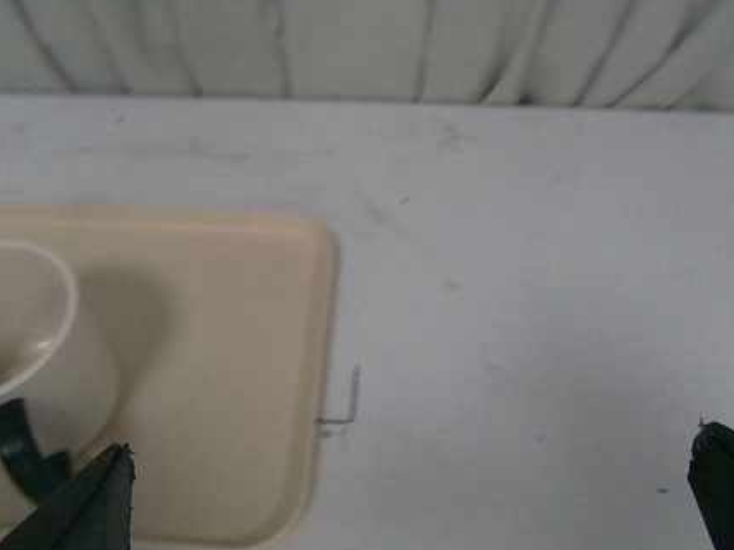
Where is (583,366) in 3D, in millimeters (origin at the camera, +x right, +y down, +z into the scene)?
(124, 53, 400)

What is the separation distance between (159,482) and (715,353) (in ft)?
1.061

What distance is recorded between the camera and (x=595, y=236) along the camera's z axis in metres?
0.464

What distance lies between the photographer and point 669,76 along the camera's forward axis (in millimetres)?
503

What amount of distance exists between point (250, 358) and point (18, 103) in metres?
0.325

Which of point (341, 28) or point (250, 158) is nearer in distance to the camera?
point (341, 28)

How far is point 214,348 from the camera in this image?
40.0 centimetres

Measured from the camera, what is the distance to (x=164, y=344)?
40.0cm

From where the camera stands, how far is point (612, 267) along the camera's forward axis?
44.8 cm

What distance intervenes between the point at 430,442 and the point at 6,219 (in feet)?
1.076

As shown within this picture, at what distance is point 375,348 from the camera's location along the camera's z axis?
404 mm

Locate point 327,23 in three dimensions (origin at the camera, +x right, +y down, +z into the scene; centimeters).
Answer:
(-2.8, -17.2, 47.0)

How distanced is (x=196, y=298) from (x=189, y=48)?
0.193 metres

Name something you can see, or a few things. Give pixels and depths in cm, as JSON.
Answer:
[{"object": "mug", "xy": [2, 348], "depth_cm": 38.5}, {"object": "plate", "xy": [243, 373], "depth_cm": 38.9}]

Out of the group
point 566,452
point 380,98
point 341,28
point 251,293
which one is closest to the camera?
point 566,452

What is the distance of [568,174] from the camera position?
1.646 feet

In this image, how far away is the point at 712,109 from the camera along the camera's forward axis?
1.788 feet

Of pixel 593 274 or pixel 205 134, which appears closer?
pixel 593 274
